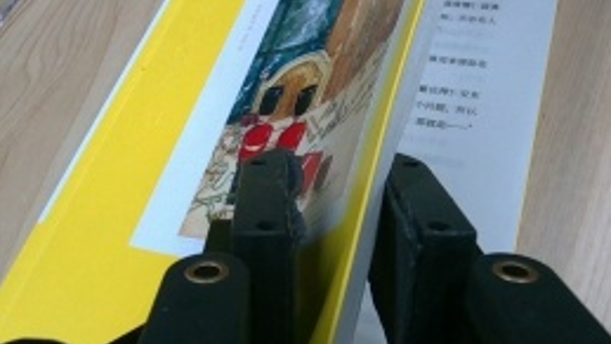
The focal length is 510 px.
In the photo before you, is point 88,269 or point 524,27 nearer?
point 88,269

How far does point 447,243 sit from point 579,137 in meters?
0.110

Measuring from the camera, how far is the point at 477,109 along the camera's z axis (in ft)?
0.573

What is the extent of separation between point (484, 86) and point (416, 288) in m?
0.120

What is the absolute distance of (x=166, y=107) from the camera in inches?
7.13

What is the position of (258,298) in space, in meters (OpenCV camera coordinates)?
(-0.008, 0.020, 0.081)

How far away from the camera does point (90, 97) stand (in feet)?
0.690

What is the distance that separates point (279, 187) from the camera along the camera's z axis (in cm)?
9.6

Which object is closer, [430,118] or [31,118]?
[430,118]

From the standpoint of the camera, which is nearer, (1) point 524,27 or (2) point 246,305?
(2) point 246,305

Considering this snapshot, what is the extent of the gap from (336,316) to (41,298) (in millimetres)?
119

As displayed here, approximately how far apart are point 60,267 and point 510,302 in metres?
0.146

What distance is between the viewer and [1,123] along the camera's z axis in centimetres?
21.2

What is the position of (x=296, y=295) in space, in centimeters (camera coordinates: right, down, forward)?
(-0.2, 2.0, 8.3)

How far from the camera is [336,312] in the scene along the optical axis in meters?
0.086

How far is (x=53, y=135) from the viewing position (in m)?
0.203

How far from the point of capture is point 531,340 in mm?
60

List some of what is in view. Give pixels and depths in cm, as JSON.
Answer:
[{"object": "flat white printed leaf", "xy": [489, 55], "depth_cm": 18.5}]
